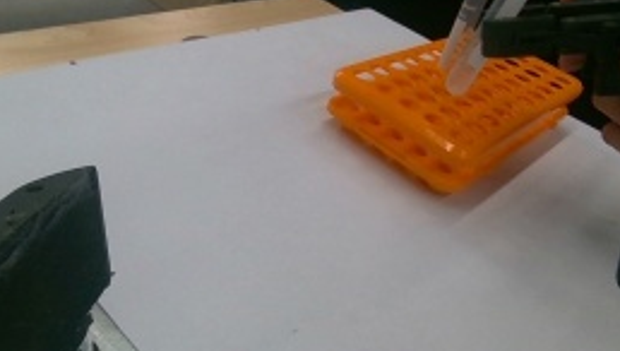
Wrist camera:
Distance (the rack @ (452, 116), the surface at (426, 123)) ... 36 millimetres
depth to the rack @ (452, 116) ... 385 millimetres
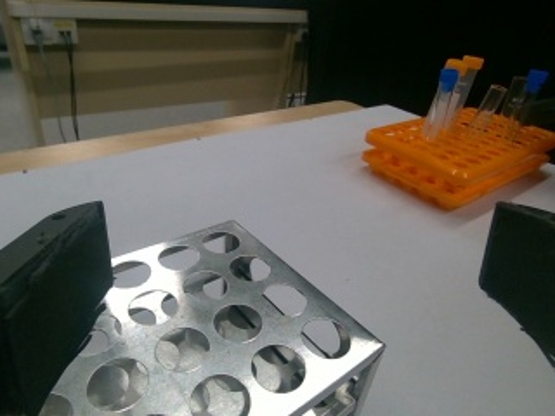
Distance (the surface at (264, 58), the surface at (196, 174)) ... 1581 millimetres
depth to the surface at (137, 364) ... 122 millimetres
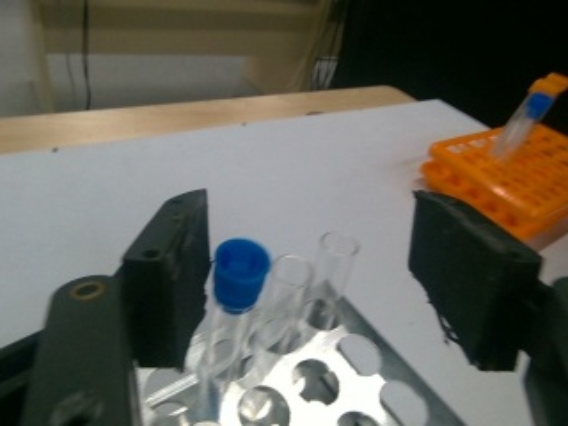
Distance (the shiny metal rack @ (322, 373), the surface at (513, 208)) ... 285 millimetres
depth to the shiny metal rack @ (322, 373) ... 147 millimetres
